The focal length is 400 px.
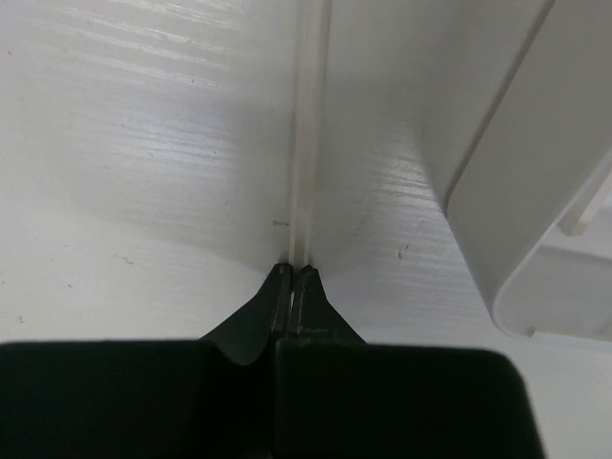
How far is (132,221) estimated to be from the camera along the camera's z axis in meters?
0.135

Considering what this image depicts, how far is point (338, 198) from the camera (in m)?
0.130

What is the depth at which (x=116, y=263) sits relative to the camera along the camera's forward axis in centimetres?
14.7

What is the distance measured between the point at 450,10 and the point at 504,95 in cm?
2.8

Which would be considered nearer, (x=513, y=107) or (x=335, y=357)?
(x=335, y=357)

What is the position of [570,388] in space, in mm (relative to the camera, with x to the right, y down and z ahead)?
(141, 85, 207)

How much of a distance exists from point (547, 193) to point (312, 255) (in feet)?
0.263

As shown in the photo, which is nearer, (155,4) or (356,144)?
(155,4)

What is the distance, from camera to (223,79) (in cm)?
10.5

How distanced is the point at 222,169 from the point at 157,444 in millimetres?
99

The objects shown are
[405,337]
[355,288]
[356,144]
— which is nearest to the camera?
[356,144]

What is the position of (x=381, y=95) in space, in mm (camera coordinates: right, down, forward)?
(21, -37, 108)

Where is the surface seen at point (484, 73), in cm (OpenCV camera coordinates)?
(4.8, -4.2, 10.4)

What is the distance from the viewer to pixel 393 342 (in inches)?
7.03

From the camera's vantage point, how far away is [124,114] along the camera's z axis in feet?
0.365

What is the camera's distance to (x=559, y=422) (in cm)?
23.1

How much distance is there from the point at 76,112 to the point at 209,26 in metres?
0.046

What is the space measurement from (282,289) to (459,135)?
0.069 m

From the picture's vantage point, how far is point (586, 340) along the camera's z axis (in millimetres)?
112

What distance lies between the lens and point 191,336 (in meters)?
0.174

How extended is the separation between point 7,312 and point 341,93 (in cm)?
16.1

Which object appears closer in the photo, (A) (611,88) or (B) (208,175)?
(A) (611,88)

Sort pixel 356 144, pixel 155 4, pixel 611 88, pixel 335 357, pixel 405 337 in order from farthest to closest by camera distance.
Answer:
1. pixel 405 337
2. pixel 356 144
3. pixel 155 4
4. pixel 611 88
5. pixel 335 357
